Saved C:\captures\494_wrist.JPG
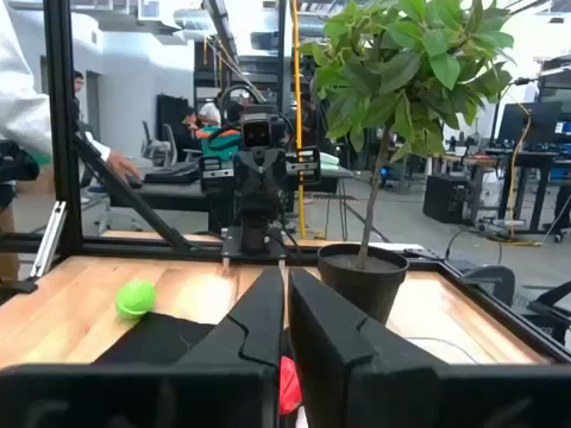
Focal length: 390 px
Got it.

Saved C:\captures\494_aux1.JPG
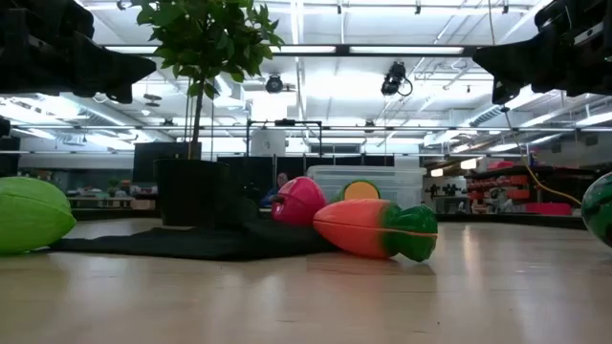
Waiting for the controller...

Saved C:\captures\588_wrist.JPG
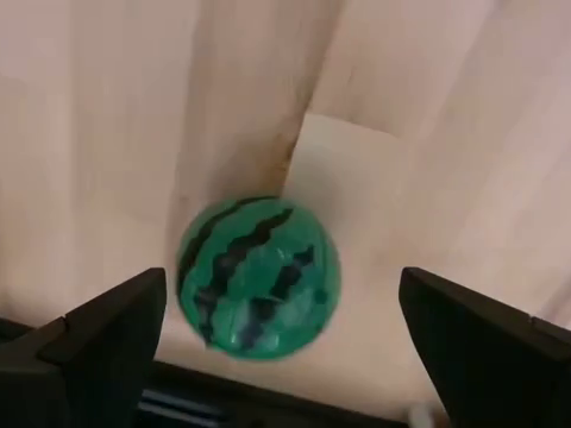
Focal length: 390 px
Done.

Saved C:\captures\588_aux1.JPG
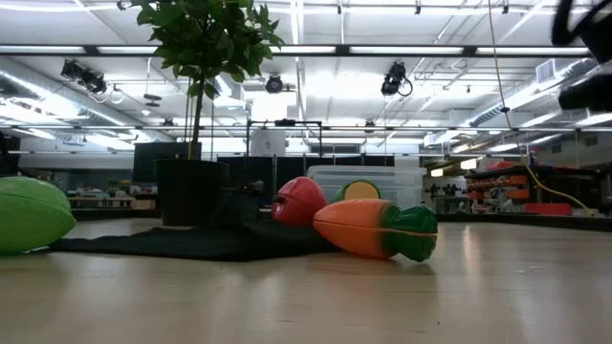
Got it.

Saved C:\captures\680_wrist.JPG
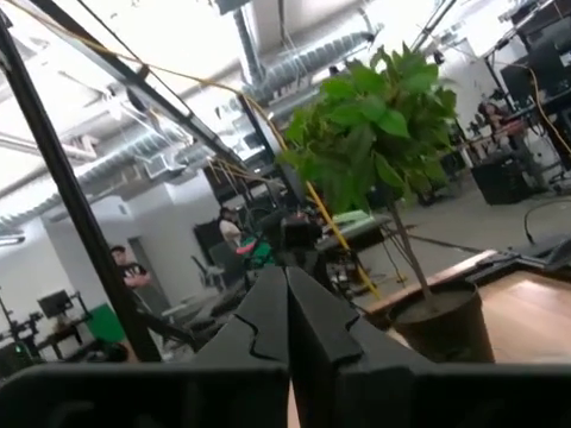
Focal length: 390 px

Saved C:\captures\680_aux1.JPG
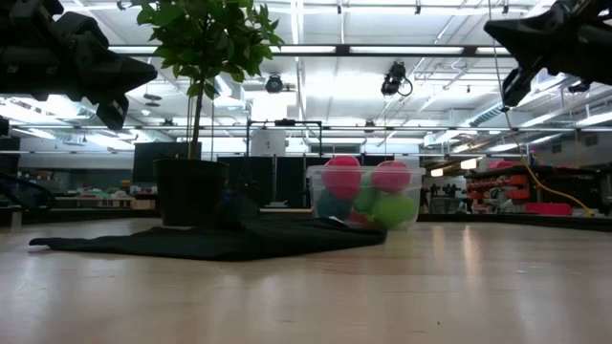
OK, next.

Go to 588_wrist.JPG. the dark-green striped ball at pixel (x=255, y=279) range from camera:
4.6 in
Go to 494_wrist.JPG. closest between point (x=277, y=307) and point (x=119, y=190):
point (x=277, y=307)
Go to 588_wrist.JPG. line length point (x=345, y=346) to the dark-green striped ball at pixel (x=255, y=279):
4.4 in
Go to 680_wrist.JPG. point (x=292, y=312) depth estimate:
3.3 in
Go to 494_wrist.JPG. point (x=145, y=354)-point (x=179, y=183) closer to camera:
point (x=145, y=354)
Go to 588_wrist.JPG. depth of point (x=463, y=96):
5.6 in
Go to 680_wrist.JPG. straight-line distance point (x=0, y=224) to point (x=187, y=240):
83.3 in
